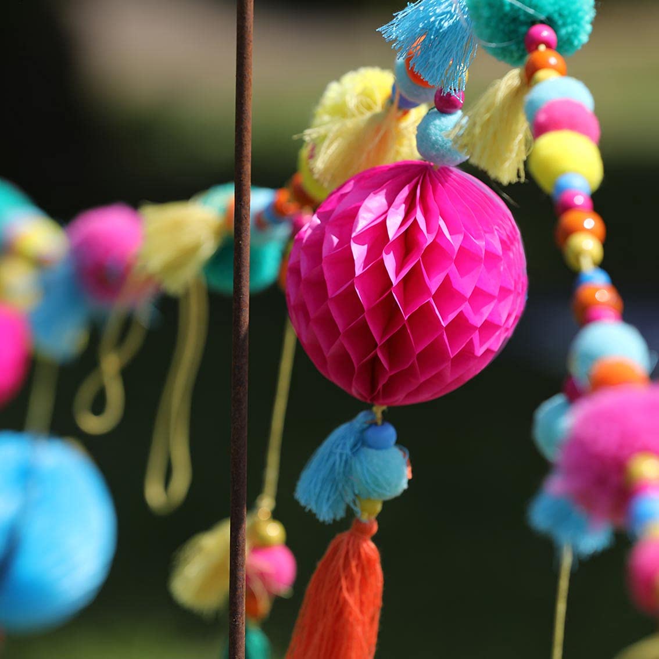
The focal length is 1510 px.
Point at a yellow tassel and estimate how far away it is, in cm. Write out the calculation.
Pixel: (359, 128)
Edges: (311, 173), (393, 81)
Span in pixels = √((393 − 311)² + (173 − 81)²) = 123 px
Actual span ≈ 5.6 cm
Distance from the camera = focal length × actual span / span in pixels = 1510 × 5.6 / 123 = 68.7 cm
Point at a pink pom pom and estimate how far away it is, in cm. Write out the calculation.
Pixel: (407, 283)
Edges: (326, 375), (488, 187)
Span in pixels = √((488 − 326)² + (375 − 187)²) = 248 px
Actual span ≈ 9.8 cm
Distance from the camera = focal length × actual span / span in pixels = 1510 × 9.8 / 248 = 59.7 cm
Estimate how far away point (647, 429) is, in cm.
46.2
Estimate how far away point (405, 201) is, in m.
0.60
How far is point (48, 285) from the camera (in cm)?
83.7
